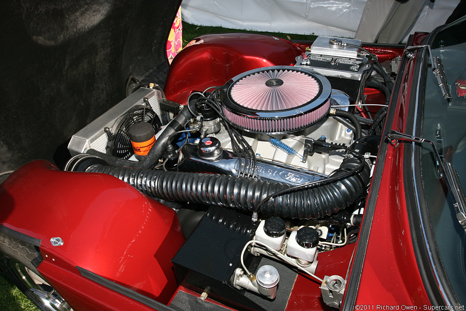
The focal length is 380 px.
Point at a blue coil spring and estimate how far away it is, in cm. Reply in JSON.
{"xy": [282, 146], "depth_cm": 126.4}
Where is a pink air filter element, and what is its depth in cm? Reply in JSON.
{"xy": [276, 99], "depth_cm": 118.7}
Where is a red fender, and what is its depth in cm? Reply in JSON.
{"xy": [225, 60], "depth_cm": 174.7}
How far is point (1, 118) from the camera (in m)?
1.381
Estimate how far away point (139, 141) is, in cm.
142.4
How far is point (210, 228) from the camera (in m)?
1.069
